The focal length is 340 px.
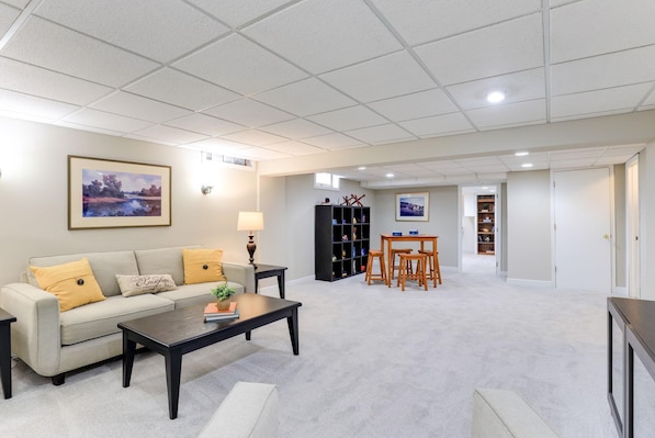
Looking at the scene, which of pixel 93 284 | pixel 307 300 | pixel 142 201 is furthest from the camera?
pixel 307 300

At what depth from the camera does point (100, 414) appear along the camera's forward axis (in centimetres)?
223

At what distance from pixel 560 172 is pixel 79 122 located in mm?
7073

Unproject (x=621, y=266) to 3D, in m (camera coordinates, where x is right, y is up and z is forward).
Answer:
(4.88, -0.78, 5.59)

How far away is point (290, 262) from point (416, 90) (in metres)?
4.37

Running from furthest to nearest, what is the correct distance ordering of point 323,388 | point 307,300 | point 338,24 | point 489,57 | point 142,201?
point 307,300 > point 142,201 > point 323,388 > point 489,57 > point 338,24

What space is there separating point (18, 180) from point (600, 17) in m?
4.57

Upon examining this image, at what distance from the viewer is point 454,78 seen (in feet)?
7.55

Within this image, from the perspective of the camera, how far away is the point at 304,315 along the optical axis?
4.39 metres

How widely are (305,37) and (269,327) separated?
307cm

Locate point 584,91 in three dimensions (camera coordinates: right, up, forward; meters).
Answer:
(1.92, 0.95, 2.50)

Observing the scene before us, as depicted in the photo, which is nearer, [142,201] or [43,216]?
[43,216]

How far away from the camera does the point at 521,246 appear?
20.8 feet

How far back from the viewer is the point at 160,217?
14.2 ft

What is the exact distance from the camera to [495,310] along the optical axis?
466 cm

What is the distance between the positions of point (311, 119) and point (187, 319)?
207cm

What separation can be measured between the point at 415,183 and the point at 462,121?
4890mm

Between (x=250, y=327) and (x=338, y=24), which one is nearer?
(x=338, y=24)

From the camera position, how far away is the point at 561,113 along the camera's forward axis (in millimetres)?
3021

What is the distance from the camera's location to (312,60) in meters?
2.06

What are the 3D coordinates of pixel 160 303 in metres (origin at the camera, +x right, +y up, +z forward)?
(-1.57, -0.79, 3.24)

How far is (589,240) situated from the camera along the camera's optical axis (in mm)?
5819

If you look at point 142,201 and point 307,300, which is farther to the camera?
point 307,300
